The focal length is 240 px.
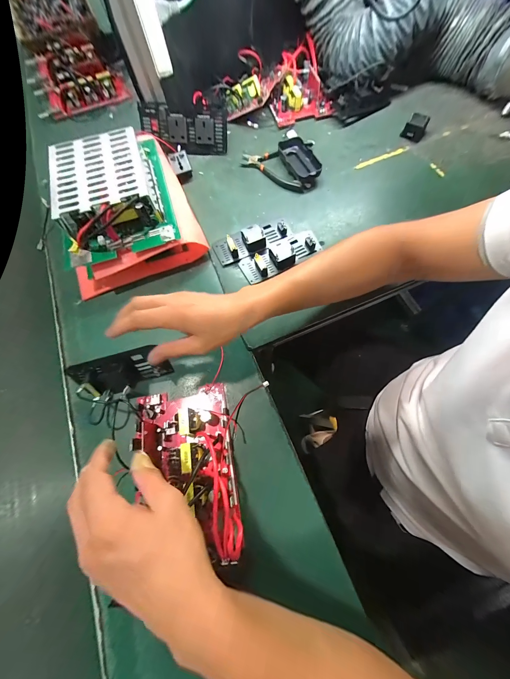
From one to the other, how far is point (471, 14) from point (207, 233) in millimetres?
658

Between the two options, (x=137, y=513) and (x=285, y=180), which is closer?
(x=137, y=513)

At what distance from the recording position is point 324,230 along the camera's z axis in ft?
1.462

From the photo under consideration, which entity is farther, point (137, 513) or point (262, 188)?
point (262, 188)

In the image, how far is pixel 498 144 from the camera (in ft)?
1.567

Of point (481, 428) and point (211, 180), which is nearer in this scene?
point (481, 428)

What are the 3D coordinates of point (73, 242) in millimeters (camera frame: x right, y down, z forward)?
(-286, -152, 379)

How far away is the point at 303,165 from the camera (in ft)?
1.584

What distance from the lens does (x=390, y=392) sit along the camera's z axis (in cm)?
40.9

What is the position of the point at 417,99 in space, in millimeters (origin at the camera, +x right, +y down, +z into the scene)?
(370, -546, 549)

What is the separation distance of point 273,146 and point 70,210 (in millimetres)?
419

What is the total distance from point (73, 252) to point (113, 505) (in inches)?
14.57

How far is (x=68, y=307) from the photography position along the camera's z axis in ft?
1.366

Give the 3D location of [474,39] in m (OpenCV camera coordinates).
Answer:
(0.438, -0.598, 0.481)

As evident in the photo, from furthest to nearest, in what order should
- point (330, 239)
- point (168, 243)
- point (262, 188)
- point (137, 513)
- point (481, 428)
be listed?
point (262, 188)
point (330, 239)
point (168, 243)
point (481, 428)
point (137, 513)

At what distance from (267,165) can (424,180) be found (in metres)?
0.311

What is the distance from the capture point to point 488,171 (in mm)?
458

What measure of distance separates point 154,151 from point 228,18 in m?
0.334

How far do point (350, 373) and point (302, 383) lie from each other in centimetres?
9.5

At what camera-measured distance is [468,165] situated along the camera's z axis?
1.544ft

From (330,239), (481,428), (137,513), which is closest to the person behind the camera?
(137,513)

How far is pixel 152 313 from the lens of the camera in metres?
0.245

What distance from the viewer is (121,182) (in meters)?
0.357
